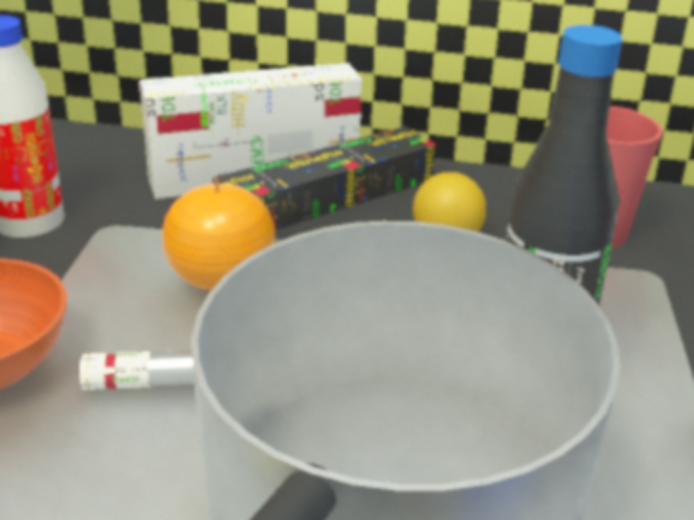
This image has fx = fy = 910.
### Estimate how far from the lens the point at (x=4, y=473) is. Answer in centimetres.
roughly 51.4 cm

### Estimate how far from the lens the point at (x=77, y=270) is. Answer in centimetres.
roughly 67.6 cm

### Estimate how far from the lens the point at (x=463, y=465) is. Answer in centimetres.
roughly 51.5 cm

### Estimate how far from the lens the point at (x=404, y=228) is. Answer in centimetres.
roughly 51.8 cm

### Estimate how far from the lens the point at (x=423, y=211) is. Answer in centimetres.
roughly 68.8 cm

